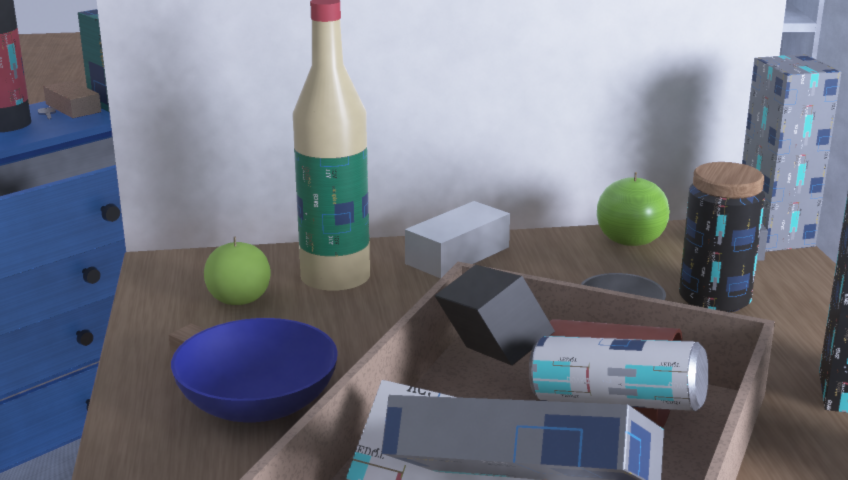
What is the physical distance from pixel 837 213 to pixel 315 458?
144.2 centimetres

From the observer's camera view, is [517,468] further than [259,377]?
No

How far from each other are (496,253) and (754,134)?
0.324m

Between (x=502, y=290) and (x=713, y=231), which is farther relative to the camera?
(x=713, y=231)

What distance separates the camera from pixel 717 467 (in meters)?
0.806

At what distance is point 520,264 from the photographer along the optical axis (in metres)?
1.286

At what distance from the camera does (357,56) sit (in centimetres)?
135.2

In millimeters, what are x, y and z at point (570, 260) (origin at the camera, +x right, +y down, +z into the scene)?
(165, 23, 1296)

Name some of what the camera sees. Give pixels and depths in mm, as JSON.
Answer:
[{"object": "can", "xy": [620, 372], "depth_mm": 890}, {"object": "block", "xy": [494, 313], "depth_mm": 951}]

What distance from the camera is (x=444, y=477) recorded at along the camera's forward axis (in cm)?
84.8

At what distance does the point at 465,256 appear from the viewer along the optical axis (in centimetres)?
127.4

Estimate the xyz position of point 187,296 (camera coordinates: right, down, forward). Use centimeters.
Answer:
(-25.0, 6.0, 121.6)

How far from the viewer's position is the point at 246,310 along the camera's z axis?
1186mm

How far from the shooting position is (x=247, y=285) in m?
1.166

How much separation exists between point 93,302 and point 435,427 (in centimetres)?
122.2

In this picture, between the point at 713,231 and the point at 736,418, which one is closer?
the point at 736,418

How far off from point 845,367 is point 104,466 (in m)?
0.629

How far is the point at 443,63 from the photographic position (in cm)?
137.0
